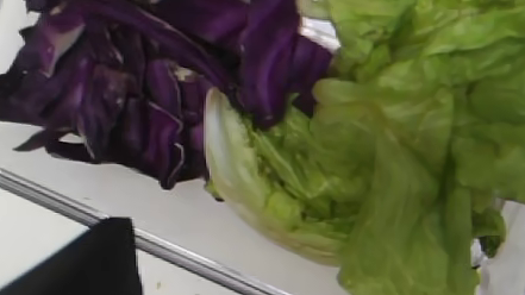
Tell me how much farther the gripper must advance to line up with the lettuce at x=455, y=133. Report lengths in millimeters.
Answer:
55 mm in the pointing direction.
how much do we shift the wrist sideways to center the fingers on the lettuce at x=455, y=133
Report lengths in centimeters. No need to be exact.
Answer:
Looks like 3 cm to the right.
